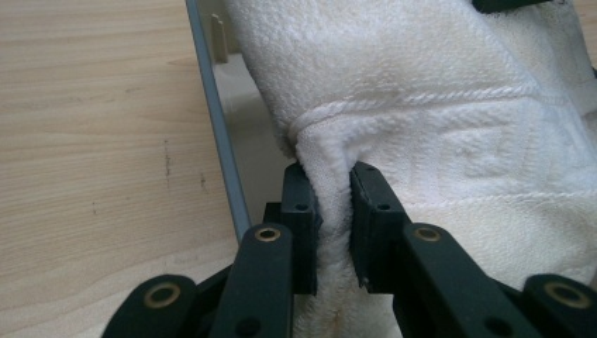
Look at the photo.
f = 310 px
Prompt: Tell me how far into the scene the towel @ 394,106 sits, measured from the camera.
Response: 108 mm

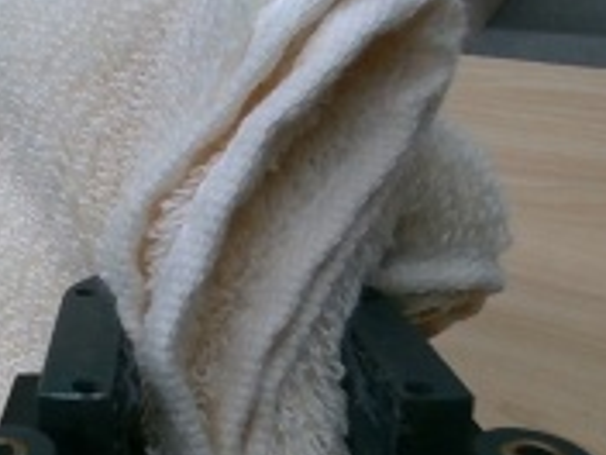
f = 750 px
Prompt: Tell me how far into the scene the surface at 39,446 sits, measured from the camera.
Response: 66 mm

